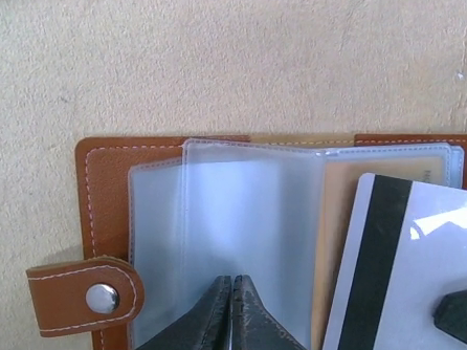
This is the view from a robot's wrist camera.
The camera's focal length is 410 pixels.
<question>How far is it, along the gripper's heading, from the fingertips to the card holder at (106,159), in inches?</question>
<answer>0.9 inches.</answer>
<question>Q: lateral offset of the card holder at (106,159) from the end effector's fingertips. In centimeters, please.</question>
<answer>4.0 centimeters to the left.</answer>
